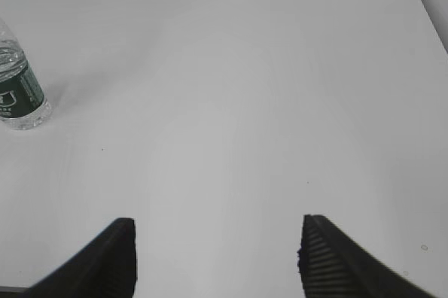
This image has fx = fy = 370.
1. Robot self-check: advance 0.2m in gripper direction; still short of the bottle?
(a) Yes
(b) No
a
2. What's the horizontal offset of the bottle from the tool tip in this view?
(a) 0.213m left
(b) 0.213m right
a
